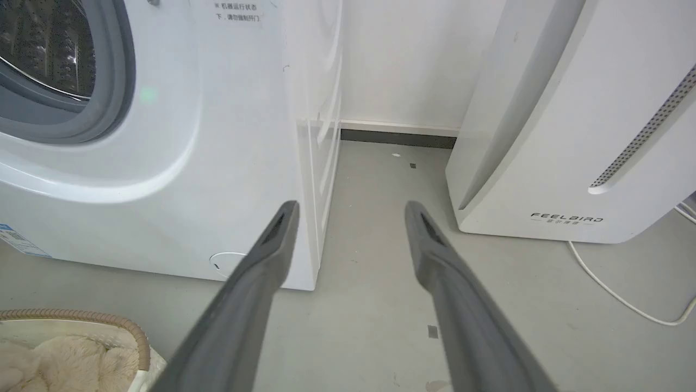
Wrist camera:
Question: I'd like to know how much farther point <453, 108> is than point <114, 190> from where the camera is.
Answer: approx. 16.7 inches

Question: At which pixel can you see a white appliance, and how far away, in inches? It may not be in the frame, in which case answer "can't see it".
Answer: <543, 136>, 15.6 inches

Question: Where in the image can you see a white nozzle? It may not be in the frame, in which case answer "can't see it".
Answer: can't see it

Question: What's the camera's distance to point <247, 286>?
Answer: approx. 2.9 inches

